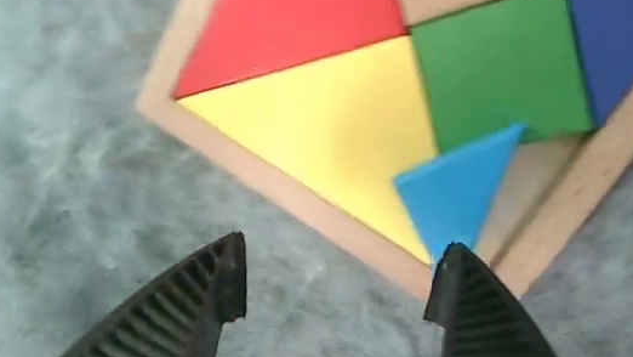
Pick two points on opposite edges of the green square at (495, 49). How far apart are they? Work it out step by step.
Actual size ≈ 3.1 cm
Edge pixels: (486, 3), (511, 122)
Apparent size = √((511 - 486)² + (122 - 3)²) = 122 px
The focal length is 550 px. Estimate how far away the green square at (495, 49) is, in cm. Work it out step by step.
Distance = focal length · actual size / apparent size = 550 · 3.1 / 122 = 14.0 cm
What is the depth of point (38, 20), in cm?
19.3
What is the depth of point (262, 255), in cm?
18.2
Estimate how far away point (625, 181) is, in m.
0.144
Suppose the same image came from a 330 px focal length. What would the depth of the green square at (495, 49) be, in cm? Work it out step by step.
Distance = focal length · actual size / apparent size = 330 · 3.1 / 122 = 8.4 cm
